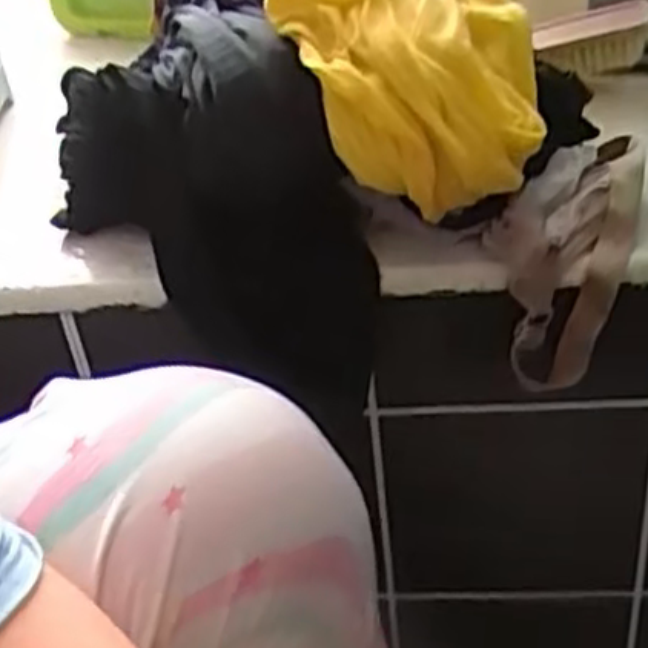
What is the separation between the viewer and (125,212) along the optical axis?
0.534m

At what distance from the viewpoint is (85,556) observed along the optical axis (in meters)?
0.363

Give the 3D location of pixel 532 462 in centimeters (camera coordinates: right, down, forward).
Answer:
(11.1, 7.4, 55.2)

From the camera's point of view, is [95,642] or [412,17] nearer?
[95,642]

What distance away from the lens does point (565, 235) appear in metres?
0.480

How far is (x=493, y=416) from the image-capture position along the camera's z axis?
1.778ft

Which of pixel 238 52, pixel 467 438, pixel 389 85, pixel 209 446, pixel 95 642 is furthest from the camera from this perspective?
pixel 467 438

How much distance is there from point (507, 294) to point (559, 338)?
35mm

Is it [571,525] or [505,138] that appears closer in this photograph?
[505,138]

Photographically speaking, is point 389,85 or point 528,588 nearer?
point 389,85

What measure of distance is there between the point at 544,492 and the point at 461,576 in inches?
3.39

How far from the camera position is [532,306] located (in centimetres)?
49.1

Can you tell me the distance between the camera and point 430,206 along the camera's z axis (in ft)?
1.461

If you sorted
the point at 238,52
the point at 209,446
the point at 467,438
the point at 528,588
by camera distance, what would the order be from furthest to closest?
the point at 528,588, the point at 467,438, the point at 238,52, the point at 209,446

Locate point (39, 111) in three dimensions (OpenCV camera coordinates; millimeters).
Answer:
(-231, -172, 867)

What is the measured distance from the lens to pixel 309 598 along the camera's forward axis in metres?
0.401

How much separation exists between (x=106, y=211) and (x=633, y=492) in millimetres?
313

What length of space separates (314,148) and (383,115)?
50 millimetres

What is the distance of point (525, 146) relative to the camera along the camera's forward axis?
45.6 cm

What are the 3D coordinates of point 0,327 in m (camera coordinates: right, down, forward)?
(-0.160, 0.002, 0.520)

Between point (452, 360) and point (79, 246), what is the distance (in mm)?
201

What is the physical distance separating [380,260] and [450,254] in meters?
0.033

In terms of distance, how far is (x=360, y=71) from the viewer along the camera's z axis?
441mm
